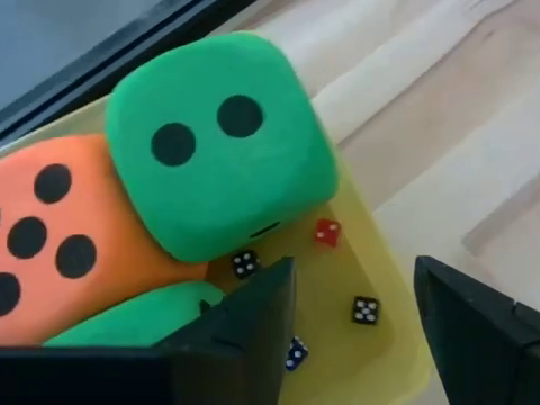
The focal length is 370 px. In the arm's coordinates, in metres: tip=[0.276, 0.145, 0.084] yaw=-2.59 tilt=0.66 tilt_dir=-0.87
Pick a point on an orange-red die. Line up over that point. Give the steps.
Orange-red die: pixel (34, 230)
Spot straight below the gripper: (364, 292)
Error right in the image ≈ -0.128 m
Error up in the image ≈ 0.019 m
Image right, in the arm's axes = (cos(yaw), sin(yaw)) = (cos(-2.59), sin(-2.59)) = (-0.852, -0.524)
Image up, in the arm's axes = (-sin(yaw), cos(yaw)) = (0.524, -0.852)
Move = error right * image right + error up * image up = -0.128 * (-0.852, -0.524) + 0.019 * (0.524, -0.852) = (0.119, 0.051) m
New position = tip + move = (0.276, 0.145) + (0.119, 0.051) = (0.395, 0.196) m
Distance to move = sqrt(0.119^2 + 0.051^2) = 0.129 m
Lined up already (within 0.02 m)? 0.129 >= 0.02, so no
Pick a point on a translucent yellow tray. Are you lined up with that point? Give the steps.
Translucent yellow tray: pixel (398, 331)
Spot straight below the gripper: (364, 292)
Error right in the image ≈ 0.018 m
Error up in the image ≈ -0.020 m
Image right, in the arm's axes = (cos(yaw), sin(yaw)) = (cos(-2.59), sin(-2.59)) = (-0.852, -0.524)
Image up, in the arm's axes = (-sin(yaw), cos(yaw)) = (0.524, -0.852)
Move = error right * image right + error up * image up = 0.018 * (-0.852, -0.524) + (-0.020) * (0.524, -0.852) = (-0.026, 0.008) m
New position = tip + move = (0.276, 0.145) + (-0.026, 0.008) = (0.250, 0.153) m
Distance to move = sqrt((-0.026)^2 + 0.008^2) = 0.027 m
Lined up (within 0.02 m)? 0.027 >= 0.02, so no
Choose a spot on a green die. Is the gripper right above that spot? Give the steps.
Green die: pixel (221, 142)
Spot straight below the gripper: (364, 292)
Error right in the image ≈ -0.051 m
Error up in the image ≈ 0.050 m
Image right, in the arm's axes = (cos(yaw), sin(yaw)) = (cos(-2.59), sin(-2.59)) = (-0.852, -0.524)
Image up, in the arm's axes = (-sin(yaw), cos(yaw)) = (0.524, -0.852)
Move = error right * image right + error up * image up = -0.051 * (-0.852, -0.524) + 0.050 * (0.524, -0.852) = (0.070, -0.016) m
New position = tip + move = (0.276, 0.145) + (0.070, -0.016) = (0.346, 0.129) m
Distance to move = sqrt(0.070^2 + (-0.016)^2) = 0.072 m
Lined up (within 0.02 m)? 0.072 >= 0.02, so no
